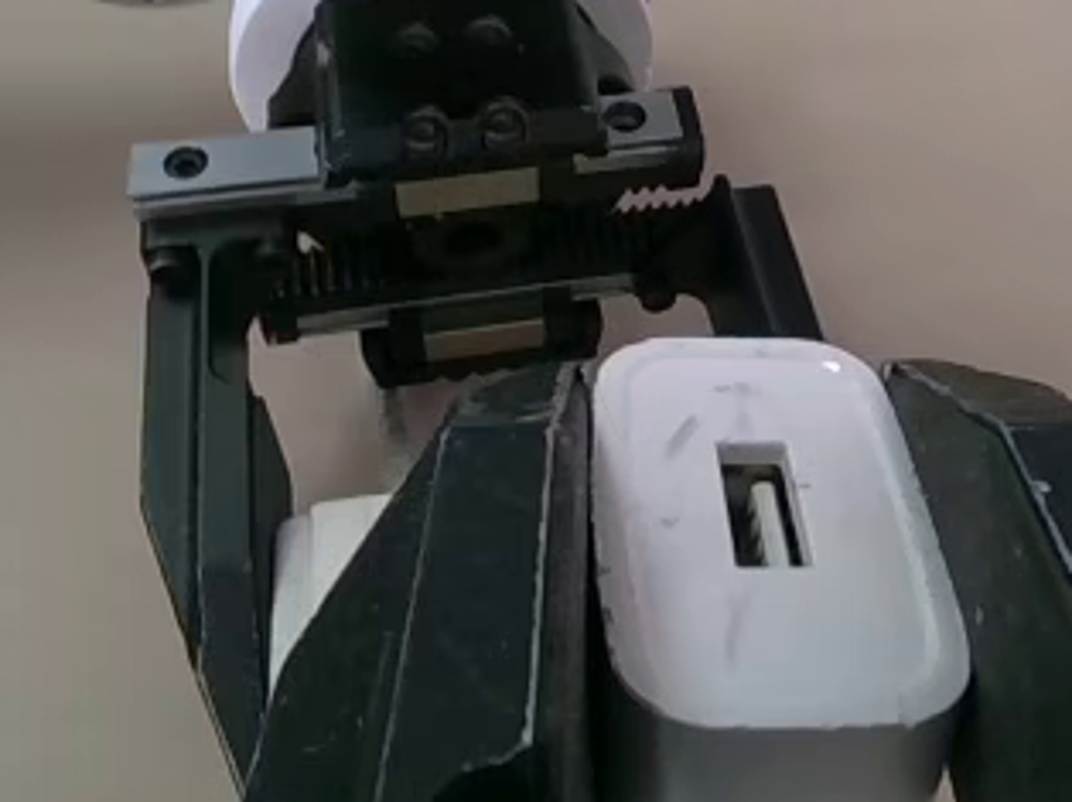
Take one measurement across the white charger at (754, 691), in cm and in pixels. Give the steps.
Actual size ≈ 2.0 cm
Opposite edges: (604, 693), (965, 690)
Size in the image = √((965 − 604)² + (693 − 690)²) = 361 px
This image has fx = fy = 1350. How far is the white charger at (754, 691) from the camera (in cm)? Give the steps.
Distance = focal length × actual size ÷ size in the image = 1350 × 2.0 ÷ 361 = 7.5 cm
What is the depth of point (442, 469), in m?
0.077
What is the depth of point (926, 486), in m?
0.087
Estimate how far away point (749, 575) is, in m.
0.081
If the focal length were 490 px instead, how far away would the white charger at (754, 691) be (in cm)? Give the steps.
Distance = focal length × actual size ÷ size in the image = 490 × 2.0 ÷ 361 = 2.7 cm
